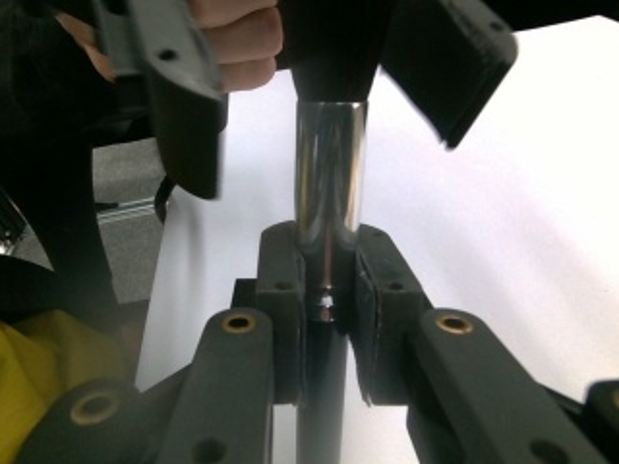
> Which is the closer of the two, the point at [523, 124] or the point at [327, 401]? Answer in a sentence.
Between the point at [523, 124] and the point at [327, 401], the one more in the foreground is the point at [327, 401].
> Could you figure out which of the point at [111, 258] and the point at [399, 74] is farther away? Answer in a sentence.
Ranking the point at [111, 258] and the point at [399, 74] by depth, the farther comes out as the point at [111, 258].
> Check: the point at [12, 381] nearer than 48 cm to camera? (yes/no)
yes
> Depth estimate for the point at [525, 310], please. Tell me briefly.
The point at [525, 310] is at a depth of 24.1 cm.
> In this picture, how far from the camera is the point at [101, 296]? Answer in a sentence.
The point at [101, 296] appears at a camera distance of 50.0 cm.
